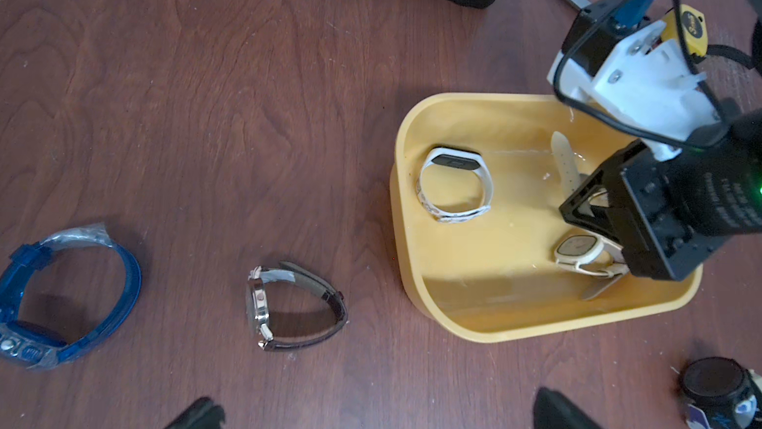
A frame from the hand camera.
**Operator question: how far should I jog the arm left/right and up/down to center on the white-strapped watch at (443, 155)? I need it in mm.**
52 right / 0 up

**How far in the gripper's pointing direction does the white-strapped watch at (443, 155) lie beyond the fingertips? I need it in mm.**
213

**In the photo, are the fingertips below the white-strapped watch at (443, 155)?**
yes

